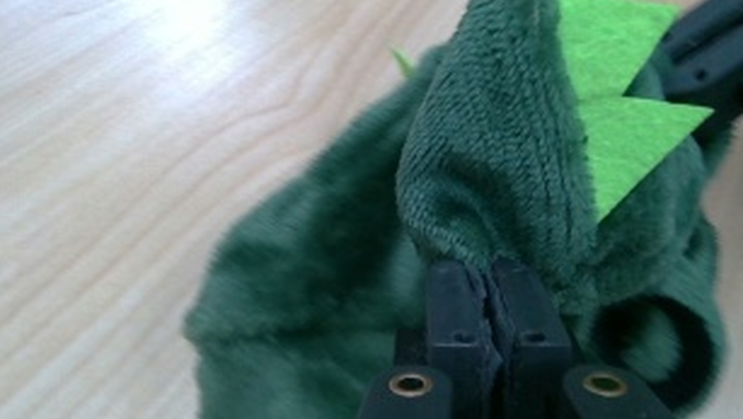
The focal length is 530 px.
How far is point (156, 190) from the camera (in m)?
0.19
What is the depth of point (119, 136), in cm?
20.3
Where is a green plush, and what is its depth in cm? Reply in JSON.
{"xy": [453, 178], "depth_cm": 10.1}
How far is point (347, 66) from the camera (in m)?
0.23
